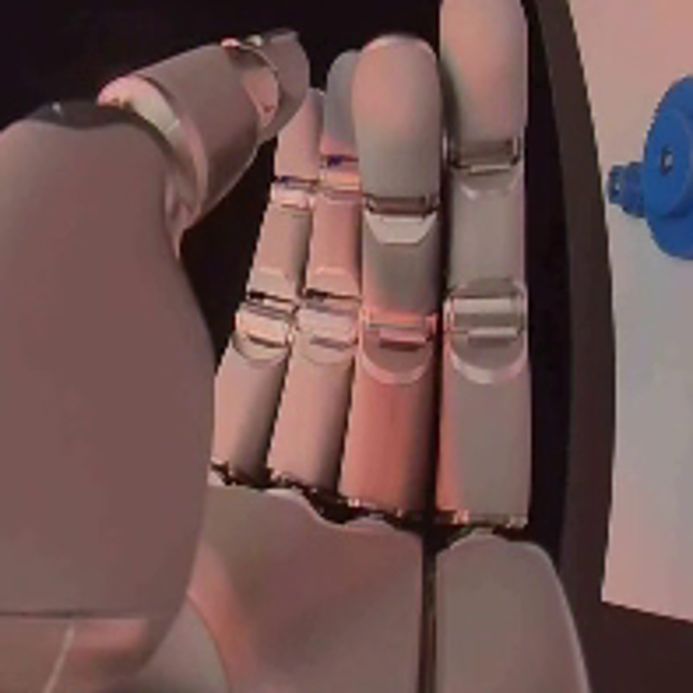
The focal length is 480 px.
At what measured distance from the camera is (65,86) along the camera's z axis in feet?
2.110

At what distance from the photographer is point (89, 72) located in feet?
2.145

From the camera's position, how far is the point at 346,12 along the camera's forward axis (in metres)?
0.712

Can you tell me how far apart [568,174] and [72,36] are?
791 mm

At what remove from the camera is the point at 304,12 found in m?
0.706

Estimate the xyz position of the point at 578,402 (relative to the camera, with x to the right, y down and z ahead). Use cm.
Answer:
(15.7, 3.5, 31.8)

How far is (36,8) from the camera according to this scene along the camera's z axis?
0.656m

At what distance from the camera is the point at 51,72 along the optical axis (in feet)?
2.120

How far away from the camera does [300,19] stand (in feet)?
2.300

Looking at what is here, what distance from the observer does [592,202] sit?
30.8 cm

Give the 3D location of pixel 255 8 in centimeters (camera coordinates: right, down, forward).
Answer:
(-13.1, -44.7, 69.8)

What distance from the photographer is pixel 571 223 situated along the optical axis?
34.7 cm

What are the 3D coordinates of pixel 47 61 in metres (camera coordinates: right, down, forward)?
(-0.511, -0.397, 0.648)
